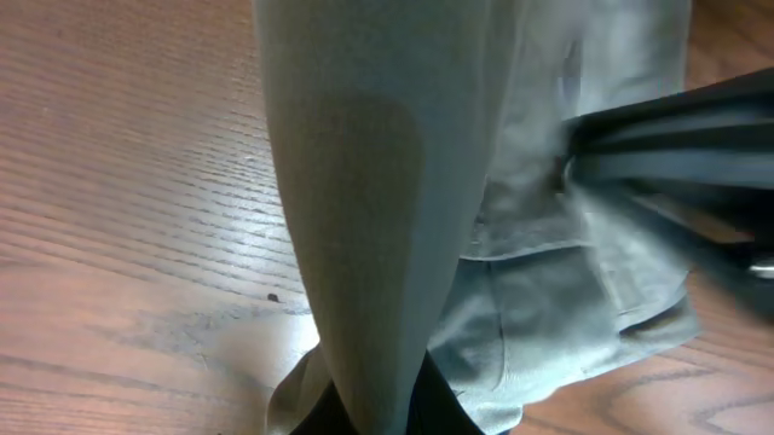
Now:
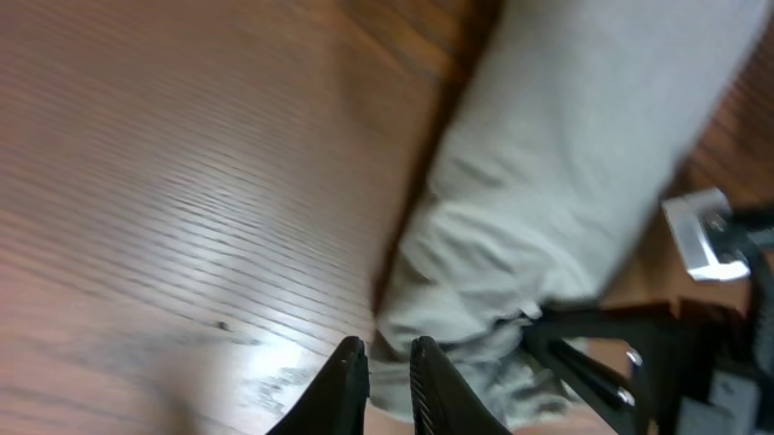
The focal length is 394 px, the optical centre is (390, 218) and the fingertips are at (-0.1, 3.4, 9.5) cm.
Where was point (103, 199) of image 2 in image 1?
[134, 181]
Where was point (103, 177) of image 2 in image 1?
[129, 157]
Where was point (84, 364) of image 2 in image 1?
[150, 347]
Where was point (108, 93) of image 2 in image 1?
[116, 67]
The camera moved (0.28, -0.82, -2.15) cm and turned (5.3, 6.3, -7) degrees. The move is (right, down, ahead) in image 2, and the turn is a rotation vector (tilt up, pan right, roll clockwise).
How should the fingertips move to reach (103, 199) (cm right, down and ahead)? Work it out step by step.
Same point in image 1: (134, 181)
Lens distortion: small
With the camera's turn undone = (134, 181) rotated by (-5.3, -6.3, 7) degrees = (75, 180)
Shift in x = 75 - 103 = -28 px
Pixels from centre = 75 - 390 = -315 px
Depth = (focal length * move right - pixels from centre * move ahead) / shift = (394 * 0.28 - (-315) * (-2.15)) / (-28) = (110.32 - 677.25) / (-28) = -566.93 / (-28) = 20.2 cm
Right of the camera ≈ -14.9 cm
Down from the camera ≈ -1.0 cm
From the fingertips = (right, down, depth) - fingertips = (-14.9, -1.0, 20.2) - (-0.1, 3.4, 9.5) = (-14.8, -4.4, 10.7) cm
Is that point where the fingertips would close? no
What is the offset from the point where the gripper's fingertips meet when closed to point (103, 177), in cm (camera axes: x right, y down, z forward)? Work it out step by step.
Same point in image 1: (129, 157)
Lens distortion: small
With the camera's turn undone = (129, 157) rotated by (-5.3, -6.3, 7) degrees = (74, 154)
Shift in x = 74 - 103 = -29 px
Pixels from centre = 74 - 390 = -316 px
Depth = (focal length * move right - pixels from centre * move ahead) / shift = (394 * 0.28 - (-316) * (-2.15)) / (-29) = (110.32 - 679.4) / (-29) = -569.08 / (-29) = 19.6 cm
Right of the camera ≈ -14.5 cm
Down from the camera ≈ -2.1 cm
From the fingertips = (right, down, depth) - fingertips = (-14.5, -2.1, 19.6) - (-0.1, 3.4, 9.5) = (-14.4, -5.5, 10.1) cm
Is that point where the fingertips would close? no
